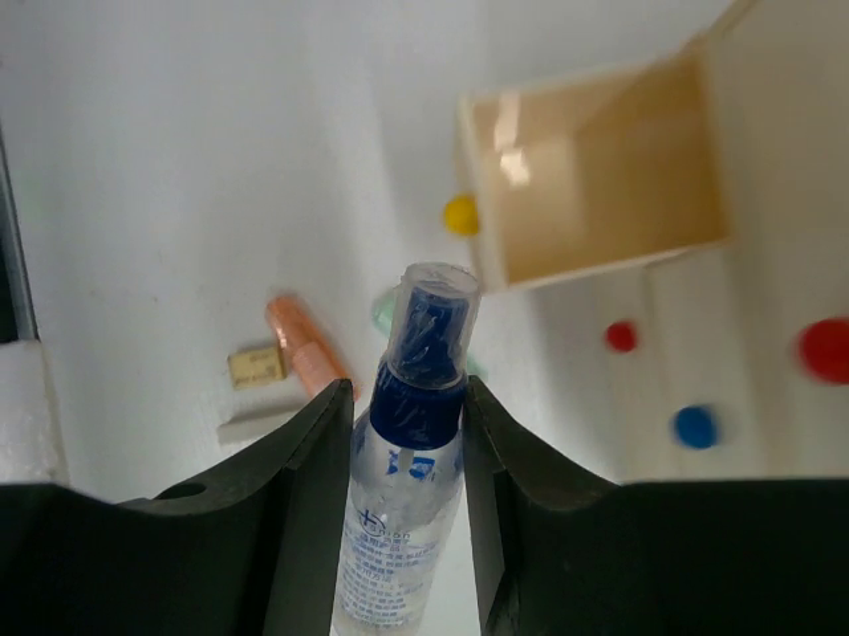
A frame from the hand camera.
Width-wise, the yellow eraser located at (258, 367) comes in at 2 cm.
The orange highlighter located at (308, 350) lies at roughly 33 cm from the camera.
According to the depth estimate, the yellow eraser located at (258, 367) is 33 cm from the camera.
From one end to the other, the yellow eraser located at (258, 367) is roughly 3 cm.
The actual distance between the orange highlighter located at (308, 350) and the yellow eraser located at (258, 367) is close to 3 cm.
